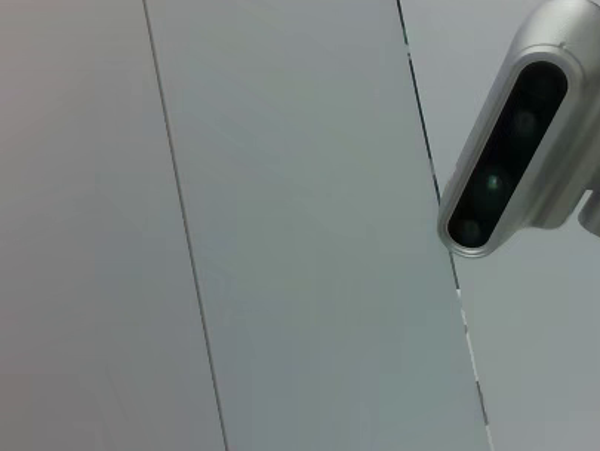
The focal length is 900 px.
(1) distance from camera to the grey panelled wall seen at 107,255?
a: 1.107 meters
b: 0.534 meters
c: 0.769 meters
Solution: b
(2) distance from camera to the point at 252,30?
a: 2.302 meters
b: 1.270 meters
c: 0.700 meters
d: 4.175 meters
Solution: c
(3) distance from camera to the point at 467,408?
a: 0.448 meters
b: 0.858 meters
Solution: b
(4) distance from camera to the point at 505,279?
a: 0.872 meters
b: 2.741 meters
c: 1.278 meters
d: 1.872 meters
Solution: a
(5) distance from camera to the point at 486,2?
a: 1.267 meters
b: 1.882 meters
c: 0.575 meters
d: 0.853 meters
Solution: d
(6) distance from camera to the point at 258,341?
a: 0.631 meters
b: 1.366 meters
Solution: a
